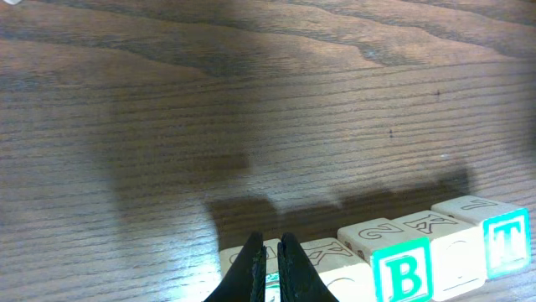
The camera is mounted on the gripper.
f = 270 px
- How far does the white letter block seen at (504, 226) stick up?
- approx. 3.0 centimeters
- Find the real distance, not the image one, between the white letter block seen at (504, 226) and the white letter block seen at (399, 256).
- approx. 6.2 centimeters
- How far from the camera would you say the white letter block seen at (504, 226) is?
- approx. 13.2 centimeters
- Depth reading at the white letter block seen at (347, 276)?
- approx. 11.2 centimeters
